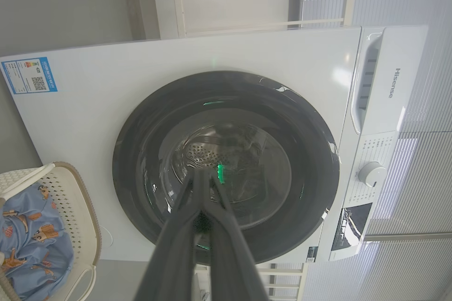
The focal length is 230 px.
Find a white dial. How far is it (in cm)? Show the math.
Pixel: (372, 174)
Endpoints: (366, 184), (379, 163)
Apparent size = √((379 - 366)² + (184 - 163)²) = 25 px
Real size ≈ 5.0 cm
Depth = focal length · real size / apparent size = 230 · 5.0 / 25 = 46.0 cm
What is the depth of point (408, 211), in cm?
137.4
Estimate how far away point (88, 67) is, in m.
0.422
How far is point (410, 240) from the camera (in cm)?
144.9
